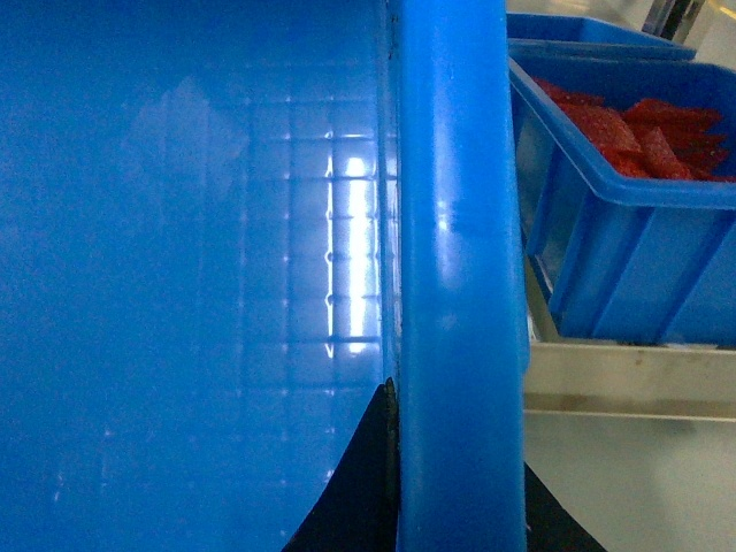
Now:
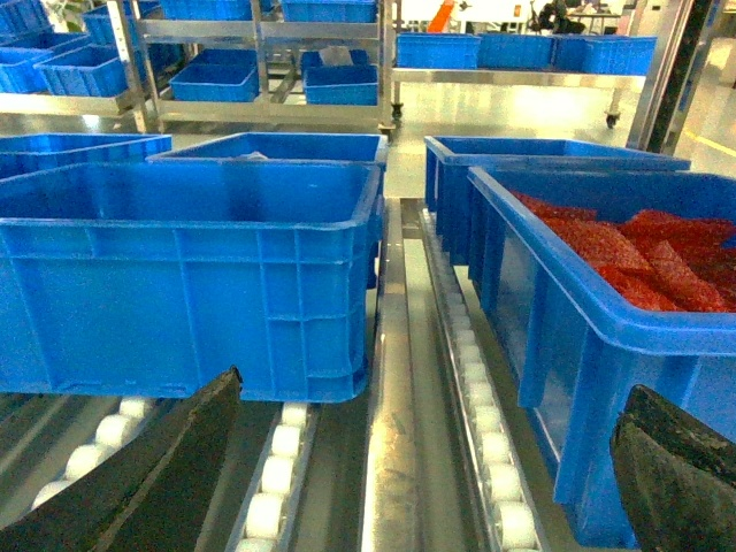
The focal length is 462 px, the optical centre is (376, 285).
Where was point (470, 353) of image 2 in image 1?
hidden
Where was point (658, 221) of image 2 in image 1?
[655, 109]
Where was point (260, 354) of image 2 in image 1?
hidden
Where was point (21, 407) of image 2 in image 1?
hidden
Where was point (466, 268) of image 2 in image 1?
hidden
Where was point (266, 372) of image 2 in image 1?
hidden
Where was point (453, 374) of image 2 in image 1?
hidden
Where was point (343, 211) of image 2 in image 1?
hidden
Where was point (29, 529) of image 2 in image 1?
on the gripper
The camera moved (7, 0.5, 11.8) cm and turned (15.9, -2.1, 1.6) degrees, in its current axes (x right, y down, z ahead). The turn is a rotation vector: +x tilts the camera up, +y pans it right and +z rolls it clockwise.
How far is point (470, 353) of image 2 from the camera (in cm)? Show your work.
In image 1: hidden, so can't triangulate
Depth ≈ 51.0 cm
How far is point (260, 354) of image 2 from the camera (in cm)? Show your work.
In image 1: hidden, so can't triangulate
Depth ≈ 38.4 cm
